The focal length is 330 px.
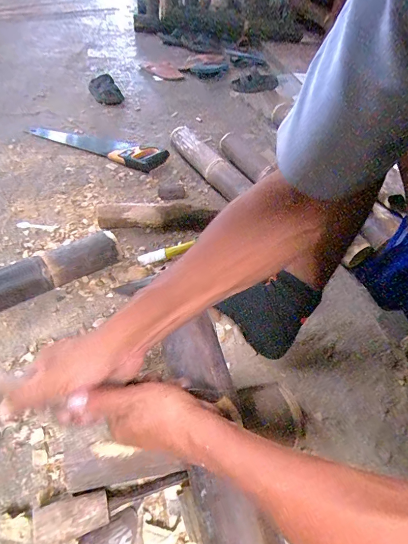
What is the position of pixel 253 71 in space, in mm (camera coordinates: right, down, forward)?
(216, -883, 1438)

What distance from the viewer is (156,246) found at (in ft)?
2.422

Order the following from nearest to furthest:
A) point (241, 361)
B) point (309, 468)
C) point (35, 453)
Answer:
1. point (309, 468)
2. point (35, 453)
3. point (241, 361)

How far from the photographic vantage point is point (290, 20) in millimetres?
1545

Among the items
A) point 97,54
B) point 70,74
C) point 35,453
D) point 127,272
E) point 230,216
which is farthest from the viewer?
point 97,54

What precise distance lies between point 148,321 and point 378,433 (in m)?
0.405

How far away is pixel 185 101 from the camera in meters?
1.213

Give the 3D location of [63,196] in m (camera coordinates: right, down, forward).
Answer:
(-0.344, -0.185, 0.802)

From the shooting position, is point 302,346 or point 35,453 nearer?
point 35,453

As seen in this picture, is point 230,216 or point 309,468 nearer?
point 309,468

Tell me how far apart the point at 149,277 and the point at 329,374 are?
373mm

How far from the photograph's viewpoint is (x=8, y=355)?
52.0cm

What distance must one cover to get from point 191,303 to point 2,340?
38.8 cm

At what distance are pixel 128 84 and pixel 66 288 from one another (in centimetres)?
100.7

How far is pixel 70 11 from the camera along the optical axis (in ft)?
4.967

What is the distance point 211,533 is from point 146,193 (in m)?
0.721

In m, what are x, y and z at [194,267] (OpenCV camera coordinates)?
(-0.010, -0.005, 0.339)

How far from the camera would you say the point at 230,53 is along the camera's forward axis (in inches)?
56.63

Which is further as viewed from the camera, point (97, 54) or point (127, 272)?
point (97, 54)

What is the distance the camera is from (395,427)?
19.59 inches

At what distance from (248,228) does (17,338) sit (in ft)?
1.438

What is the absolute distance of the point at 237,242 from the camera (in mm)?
341

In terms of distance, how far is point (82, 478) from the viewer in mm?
384
